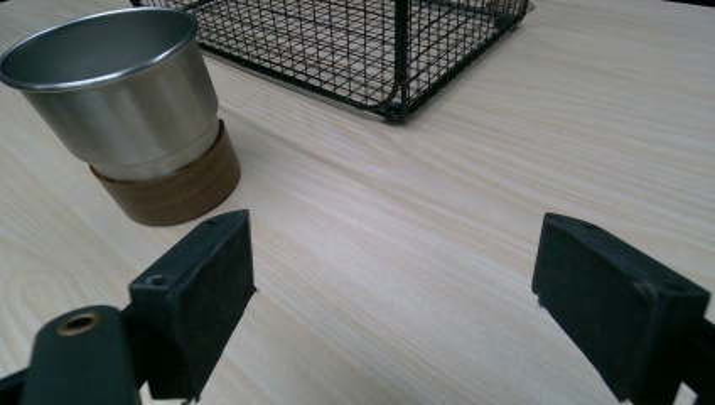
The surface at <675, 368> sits 6 cm from the camera.
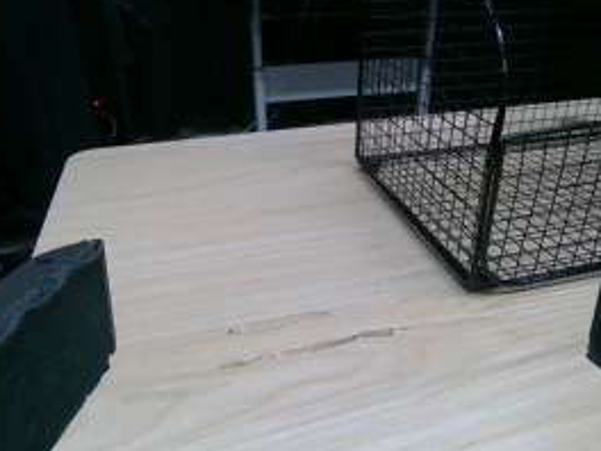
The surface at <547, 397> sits 22 cm from the camera.
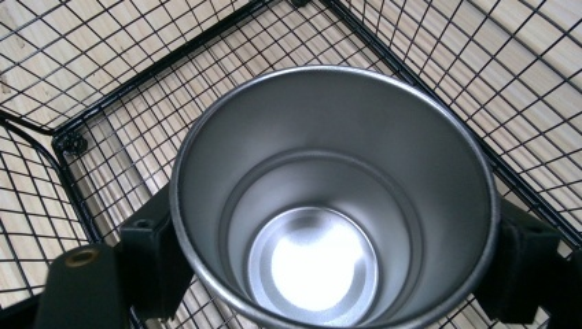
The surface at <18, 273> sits 17 cm from the camera.
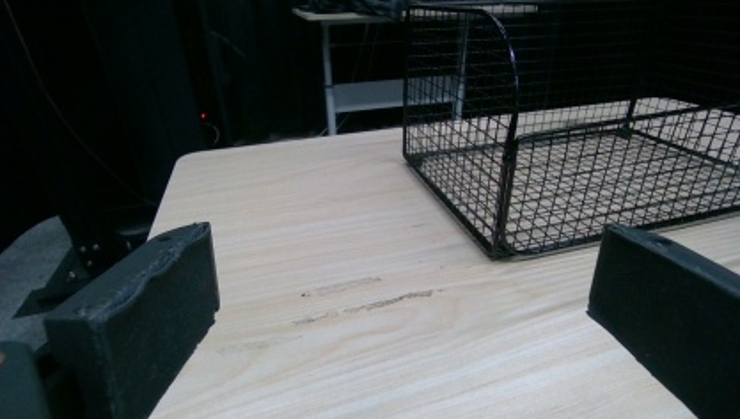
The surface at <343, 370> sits 21 cm from the camera.
